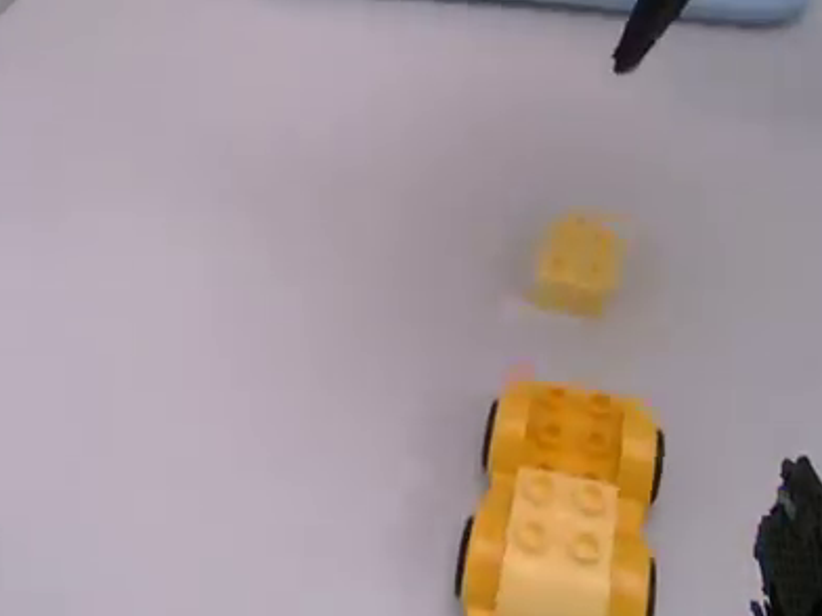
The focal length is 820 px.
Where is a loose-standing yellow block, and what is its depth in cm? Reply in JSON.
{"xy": [577, 269], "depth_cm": 34.8}
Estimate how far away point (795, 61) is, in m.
0.466
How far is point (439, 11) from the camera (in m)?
0.545
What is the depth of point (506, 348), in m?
0.348
